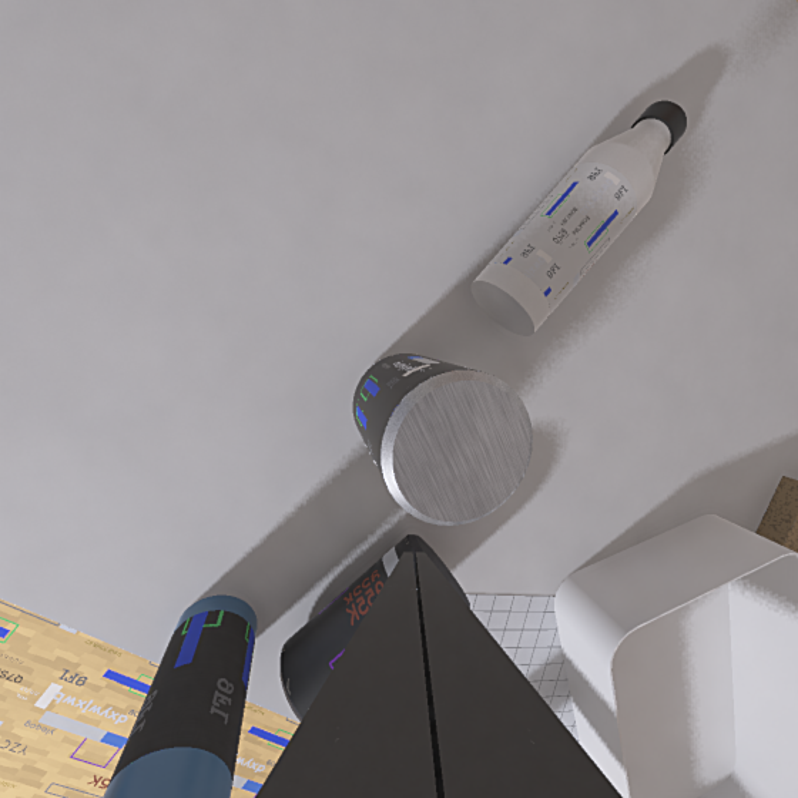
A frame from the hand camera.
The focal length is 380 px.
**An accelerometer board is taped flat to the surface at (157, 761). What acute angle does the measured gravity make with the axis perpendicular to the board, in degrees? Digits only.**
90

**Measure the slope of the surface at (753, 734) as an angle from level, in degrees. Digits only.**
90

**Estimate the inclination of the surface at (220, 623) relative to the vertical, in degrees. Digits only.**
0

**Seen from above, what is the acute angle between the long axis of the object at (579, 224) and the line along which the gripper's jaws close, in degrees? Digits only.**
49

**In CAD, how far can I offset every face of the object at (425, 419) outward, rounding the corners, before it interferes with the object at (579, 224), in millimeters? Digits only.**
53

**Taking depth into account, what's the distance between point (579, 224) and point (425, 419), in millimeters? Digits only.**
161

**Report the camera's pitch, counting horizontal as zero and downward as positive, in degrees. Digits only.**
72

